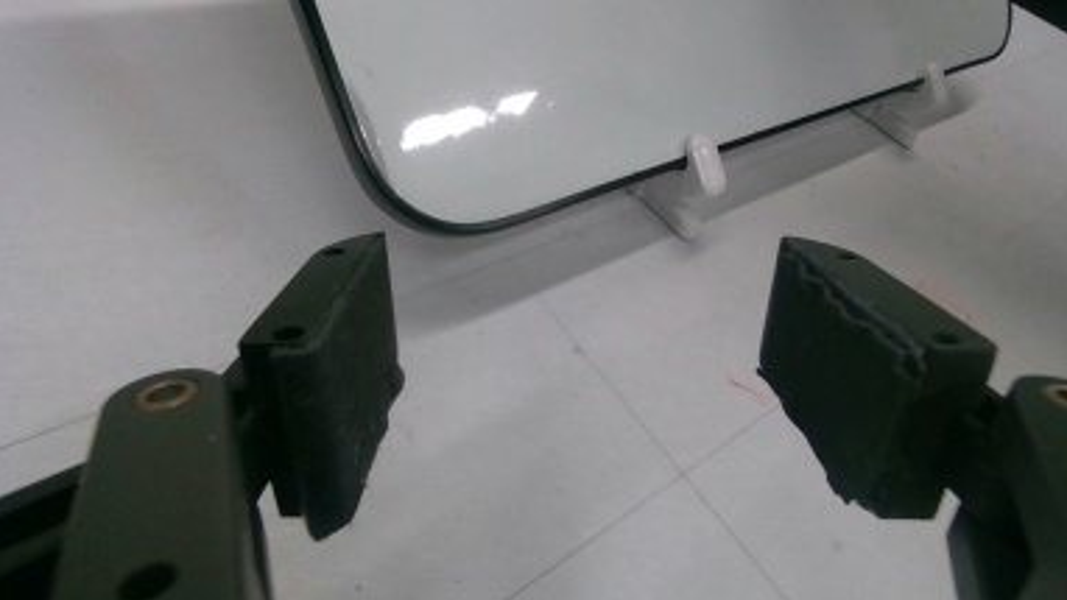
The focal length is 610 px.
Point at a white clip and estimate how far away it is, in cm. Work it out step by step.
Pixel: (674, 191)
Edge pixels: (662, 217), (719, 159)
Size in pixels = sqrt((719 - 662)**2 + (217 - 159)**2) = 81 px
Real size ~ 3.0 cm
Depth = focal length * real size / size in pixels = 610 * 3.0 / 81 = 22.6 cm
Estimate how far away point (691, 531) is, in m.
0.164
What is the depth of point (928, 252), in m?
0.266
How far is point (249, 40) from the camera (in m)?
0.249
